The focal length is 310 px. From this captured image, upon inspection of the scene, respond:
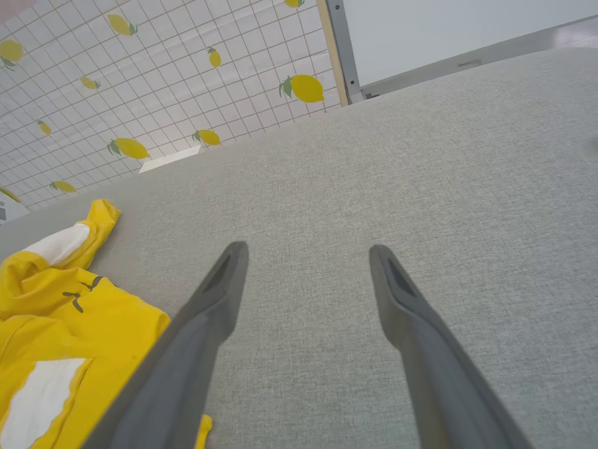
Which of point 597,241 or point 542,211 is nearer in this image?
point 597,241

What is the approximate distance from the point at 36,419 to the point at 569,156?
42.1 centimetres

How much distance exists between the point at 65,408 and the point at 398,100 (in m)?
0.412

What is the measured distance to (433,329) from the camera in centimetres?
7.4

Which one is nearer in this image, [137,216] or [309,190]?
[309,190]

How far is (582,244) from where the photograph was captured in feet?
0.618

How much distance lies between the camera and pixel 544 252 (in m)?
0.192

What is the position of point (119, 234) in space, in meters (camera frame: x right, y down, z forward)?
(-0.202, 0.012, 0.347)

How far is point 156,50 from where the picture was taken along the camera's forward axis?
76.0 centimetres

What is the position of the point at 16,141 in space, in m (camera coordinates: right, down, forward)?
(-0.876, -0.256, 0.927)

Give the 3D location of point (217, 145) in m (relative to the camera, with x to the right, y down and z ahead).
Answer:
(-0.250, -0.245, 0.956)

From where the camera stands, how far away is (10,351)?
0.229 metres

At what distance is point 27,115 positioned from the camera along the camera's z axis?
86.7 cm

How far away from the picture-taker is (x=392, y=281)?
9.1 cm

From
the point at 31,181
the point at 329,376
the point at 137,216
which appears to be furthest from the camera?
the point at 31,181

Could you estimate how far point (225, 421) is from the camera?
0.188 meters

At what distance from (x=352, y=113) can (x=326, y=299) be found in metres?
0.255

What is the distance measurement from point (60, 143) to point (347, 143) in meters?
1.013

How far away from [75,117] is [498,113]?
104.5cm

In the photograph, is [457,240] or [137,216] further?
[137,216]

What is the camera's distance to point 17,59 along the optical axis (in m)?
0.758

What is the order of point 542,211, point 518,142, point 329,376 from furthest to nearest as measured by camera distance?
point 518,142
point 542,211
point 329,376

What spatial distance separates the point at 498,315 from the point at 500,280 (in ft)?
0.077
